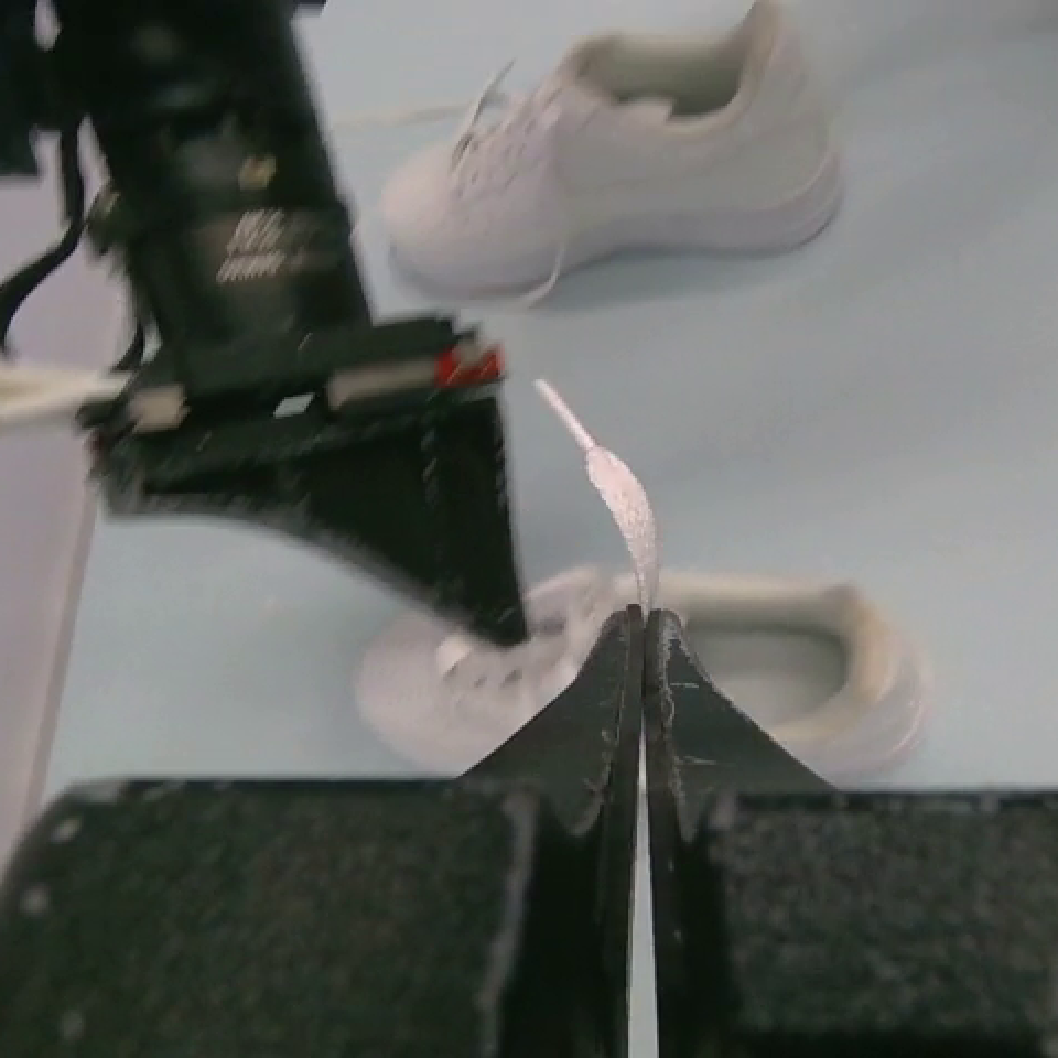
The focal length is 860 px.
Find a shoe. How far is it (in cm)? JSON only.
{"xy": [657, 142], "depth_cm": 40.4}
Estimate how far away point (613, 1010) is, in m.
0.074
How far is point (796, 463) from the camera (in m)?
0.432
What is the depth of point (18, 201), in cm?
59.9
